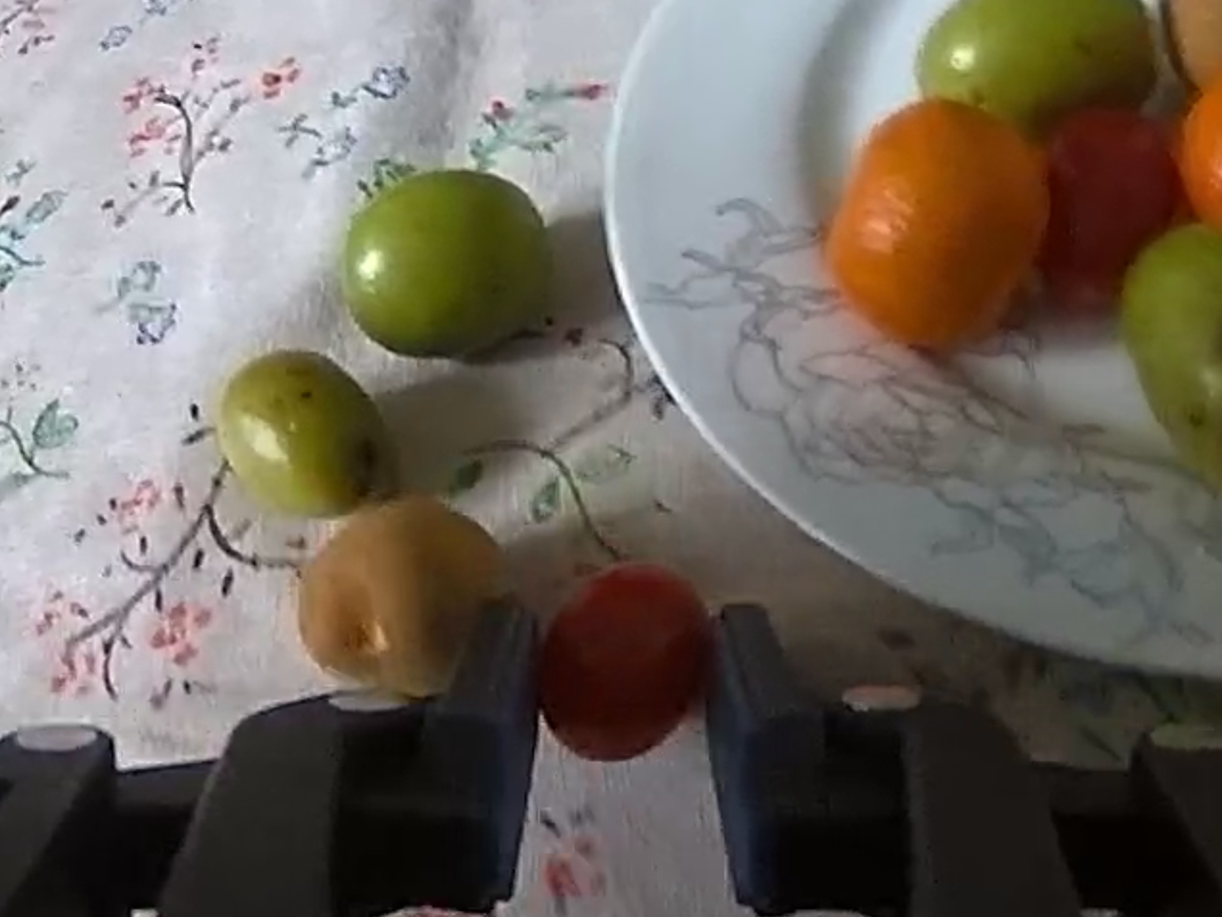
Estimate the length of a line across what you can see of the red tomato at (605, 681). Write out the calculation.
Physical span ~ 1.9 cm
Edges: (559, 738), (687, 584)
Apparent span = sqrt((687 - 559)**2 + (738 - 584)**2) = 200 px
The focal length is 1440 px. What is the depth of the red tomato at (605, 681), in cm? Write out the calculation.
Distance from the camera = focal length * physical span / apparent span = 1440 * 1.9 / 200 = 13.7 cm
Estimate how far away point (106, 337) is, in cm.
26.5
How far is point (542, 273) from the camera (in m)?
0.22
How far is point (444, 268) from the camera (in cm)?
21.7
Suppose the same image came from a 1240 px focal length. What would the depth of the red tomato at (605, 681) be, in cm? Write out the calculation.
Distance from the camera = focal length * physical span / apparent span = 1240 * 1.9 / 200 = 11.8 cm
